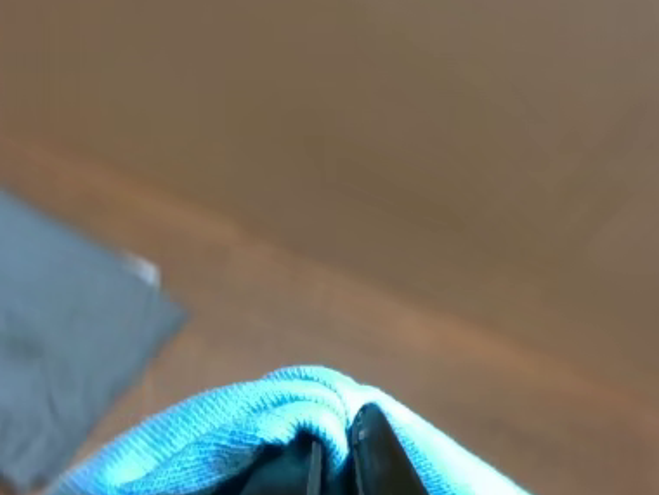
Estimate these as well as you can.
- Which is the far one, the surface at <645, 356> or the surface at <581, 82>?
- The surface at <645, 356>, I'd say.
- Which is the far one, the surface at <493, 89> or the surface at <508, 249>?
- The surface at <508, 249>, I'd say.
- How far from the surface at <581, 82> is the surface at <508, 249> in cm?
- ~26.9 centimeters
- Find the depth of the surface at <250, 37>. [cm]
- Around 61.9 centimeters.
